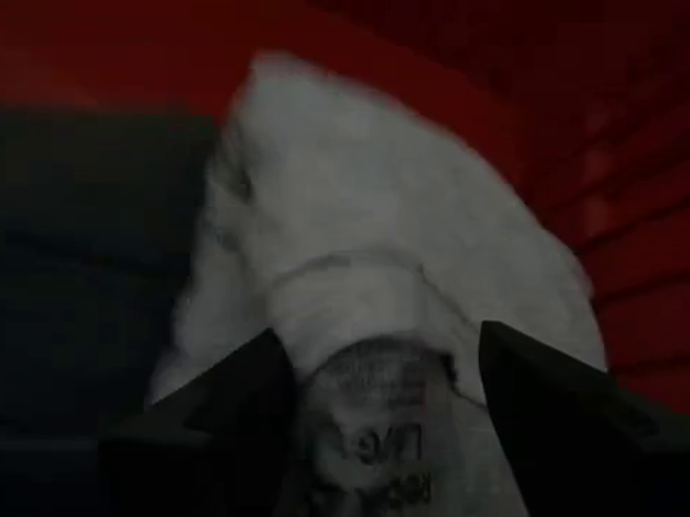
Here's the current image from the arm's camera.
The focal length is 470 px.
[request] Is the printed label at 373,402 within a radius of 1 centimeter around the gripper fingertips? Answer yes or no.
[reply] no
